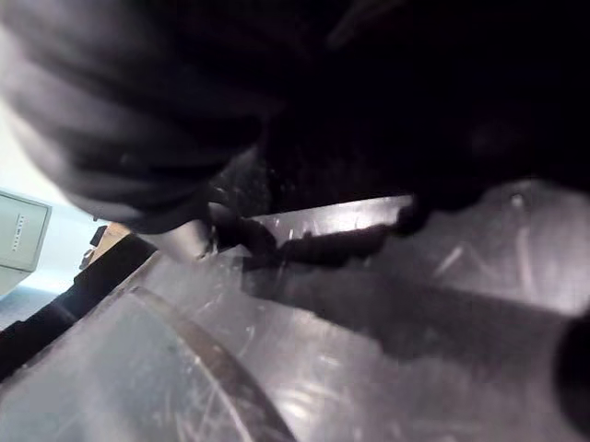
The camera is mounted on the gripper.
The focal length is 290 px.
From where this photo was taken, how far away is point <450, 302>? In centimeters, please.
Approximately 7 centimeters
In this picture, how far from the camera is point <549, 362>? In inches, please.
Approximately 2 inches
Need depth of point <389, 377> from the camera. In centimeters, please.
Approximately 8 centimeters
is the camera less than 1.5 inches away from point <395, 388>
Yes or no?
No
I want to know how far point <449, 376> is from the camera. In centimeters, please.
Approximately 7 centimeters
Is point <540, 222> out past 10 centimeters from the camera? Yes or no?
No
